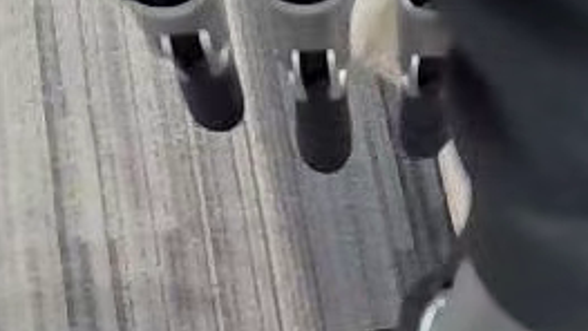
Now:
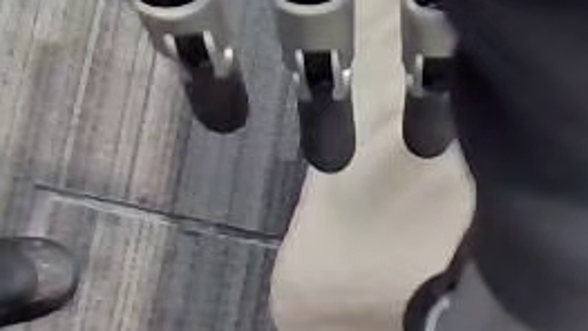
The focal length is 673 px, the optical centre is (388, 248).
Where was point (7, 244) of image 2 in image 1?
out of view
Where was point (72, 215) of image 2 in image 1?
out of view
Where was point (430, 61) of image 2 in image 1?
on the gripper
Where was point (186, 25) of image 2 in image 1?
on the gripper
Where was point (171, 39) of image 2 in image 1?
on the gripper
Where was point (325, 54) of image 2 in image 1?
on the gripper
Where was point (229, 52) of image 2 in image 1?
on the gripper
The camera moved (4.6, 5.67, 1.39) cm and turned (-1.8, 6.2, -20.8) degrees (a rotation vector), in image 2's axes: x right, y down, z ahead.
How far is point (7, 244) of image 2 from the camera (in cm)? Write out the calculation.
Match in image 1: out of view, so can't triangulate
Depth ≈ 51.7 cm
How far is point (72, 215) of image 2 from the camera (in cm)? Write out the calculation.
Match in image 1: out of view, so can't triangulate
Depth ≈ 54.6 cm
